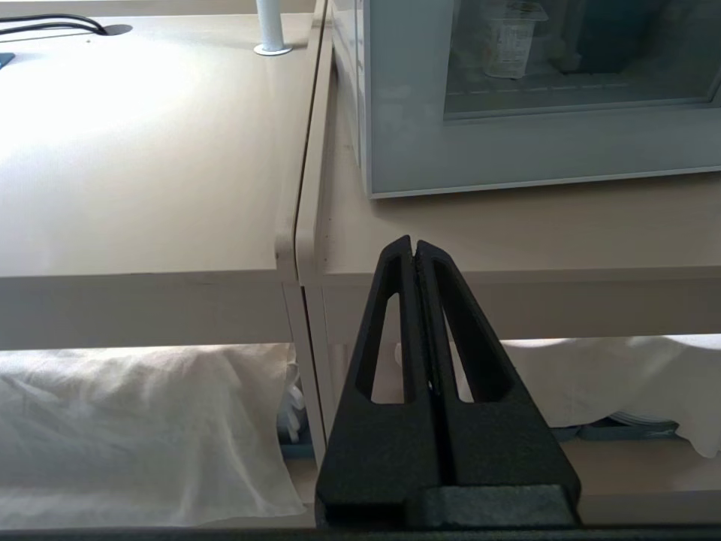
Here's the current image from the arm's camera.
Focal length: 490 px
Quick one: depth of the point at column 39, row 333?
About 43.6 centimeters
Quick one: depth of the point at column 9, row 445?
About 73.6 centimeters
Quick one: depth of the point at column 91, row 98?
About 62.5 centimeters
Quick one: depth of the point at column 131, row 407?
About 69.2 centimeters
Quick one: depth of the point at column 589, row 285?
About 40.1 centimeters
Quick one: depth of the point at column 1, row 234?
About 42.6 centimeters
